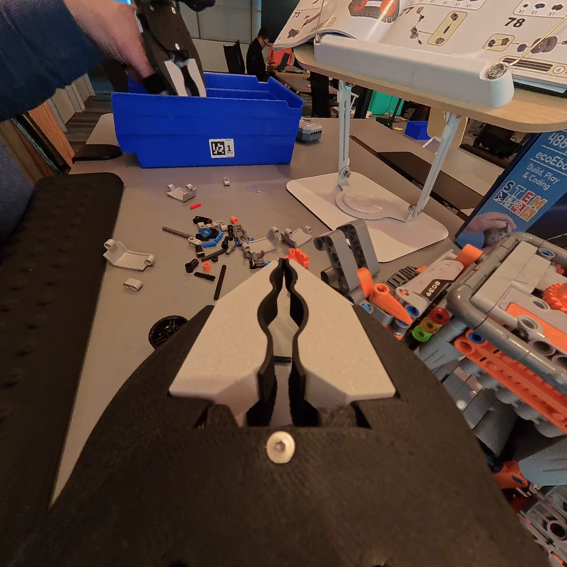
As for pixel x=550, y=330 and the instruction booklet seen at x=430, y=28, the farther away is the instruction booklet seen at x=430, y=28.
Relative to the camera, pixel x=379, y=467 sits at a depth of 4.7 cm.
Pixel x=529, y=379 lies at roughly 9.5 cm from the camera.
